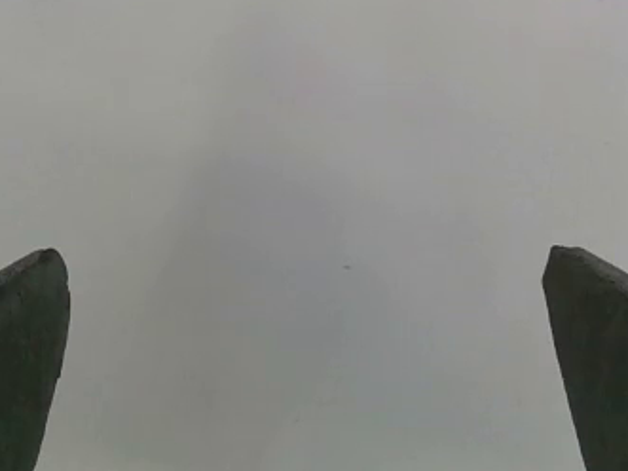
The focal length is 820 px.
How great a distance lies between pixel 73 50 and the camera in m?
0.31

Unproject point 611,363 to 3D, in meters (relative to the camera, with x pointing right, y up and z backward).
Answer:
(0.043, -0.018, -0.120)

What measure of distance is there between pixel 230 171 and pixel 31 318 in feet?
0.51

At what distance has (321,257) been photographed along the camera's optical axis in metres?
0.26

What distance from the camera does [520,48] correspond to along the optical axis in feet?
0.99

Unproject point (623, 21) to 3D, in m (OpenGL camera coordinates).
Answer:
(0.119, 0.082, -0.307)

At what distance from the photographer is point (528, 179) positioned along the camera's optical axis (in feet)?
0.90

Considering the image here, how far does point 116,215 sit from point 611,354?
0.19 meters

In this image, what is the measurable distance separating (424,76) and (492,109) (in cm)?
2.8

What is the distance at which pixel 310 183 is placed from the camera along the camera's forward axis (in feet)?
0.91

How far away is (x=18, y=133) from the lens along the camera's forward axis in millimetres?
291

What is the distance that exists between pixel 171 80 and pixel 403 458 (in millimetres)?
158

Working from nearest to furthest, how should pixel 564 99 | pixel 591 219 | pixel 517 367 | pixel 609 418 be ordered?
1. pixel 609 418
2. pixel 517 367
3. pixel 591 219
4. pixel 564 99

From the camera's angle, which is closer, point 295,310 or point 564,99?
point 295,310

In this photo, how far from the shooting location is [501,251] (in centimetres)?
26.2

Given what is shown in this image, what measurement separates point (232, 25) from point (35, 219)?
0.10 meters

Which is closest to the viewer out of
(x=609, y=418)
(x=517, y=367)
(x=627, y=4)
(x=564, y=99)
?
(x=609, y=418)

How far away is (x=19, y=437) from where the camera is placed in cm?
12.7

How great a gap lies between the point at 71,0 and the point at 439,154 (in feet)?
0.53

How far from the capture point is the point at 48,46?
0.31m

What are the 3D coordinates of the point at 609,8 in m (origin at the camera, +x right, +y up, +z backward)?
(0.115, 0.088, -0.310)

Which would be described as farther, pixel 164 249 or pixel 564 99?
pixel 564 99
